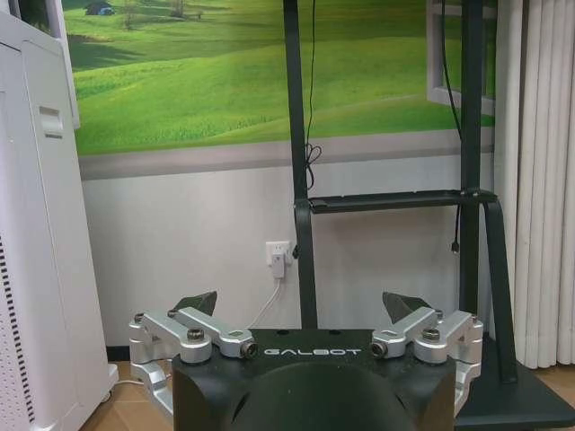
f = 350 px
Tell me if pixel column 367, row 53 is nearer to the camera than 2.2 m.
Yes
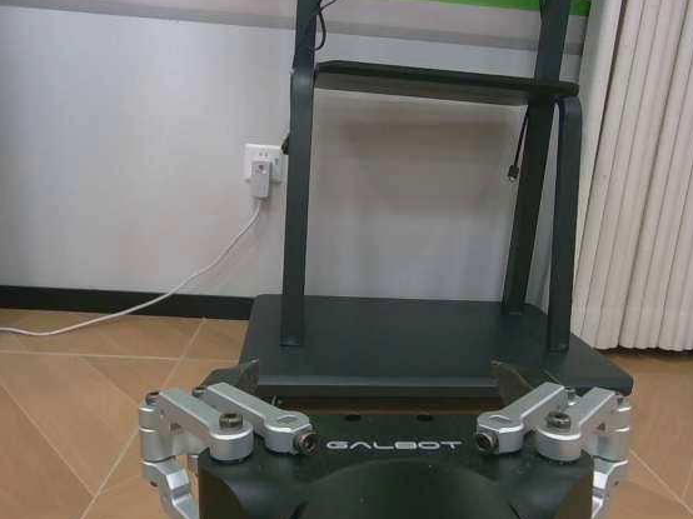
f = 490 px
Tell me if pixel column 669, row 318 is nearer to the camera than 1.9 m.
Yes
